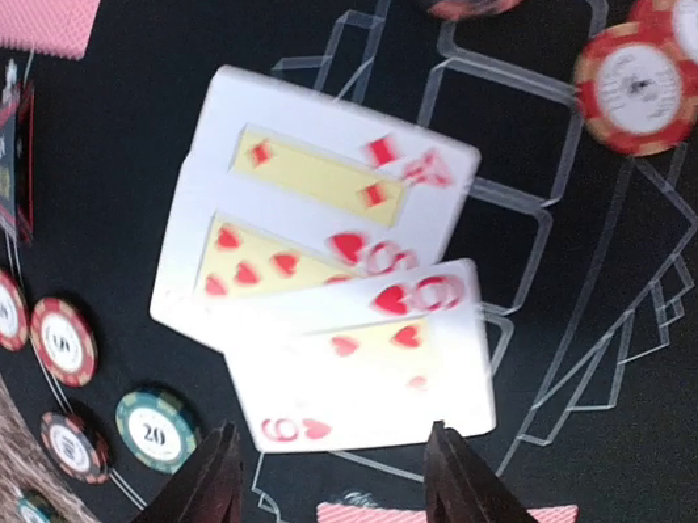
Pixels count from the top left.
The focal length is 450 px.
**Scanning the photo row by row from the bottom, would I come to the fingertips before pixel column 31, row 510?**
No.

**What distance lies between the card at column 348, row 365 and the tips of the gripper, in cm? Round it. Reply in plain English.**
The fingertips are 5 cm from the card at column 348, row 365.

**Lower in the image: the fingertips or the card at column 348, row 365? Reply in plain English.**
The fingertips are lower in the image.

